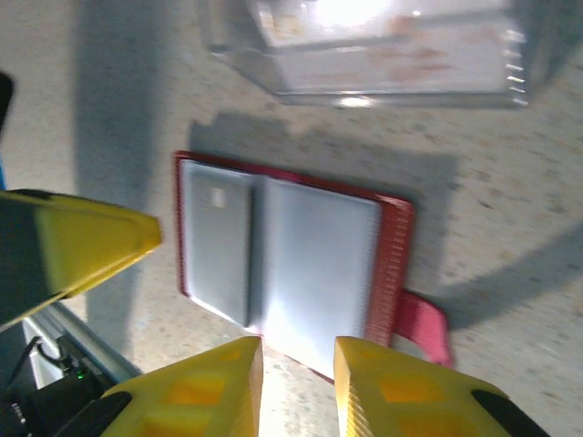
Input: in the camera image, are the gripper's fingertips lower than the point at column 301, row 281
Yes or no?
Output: Yes.
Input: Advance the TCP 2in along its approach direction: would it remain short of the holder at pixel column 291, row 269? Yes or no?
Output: yes
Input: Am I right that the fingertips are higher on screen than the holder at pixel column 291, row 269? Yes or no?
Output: No.
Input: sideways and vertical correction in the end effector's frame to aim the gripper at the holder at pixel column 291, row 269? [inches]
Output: The gripper should go 0.1in left and 1.2in down.
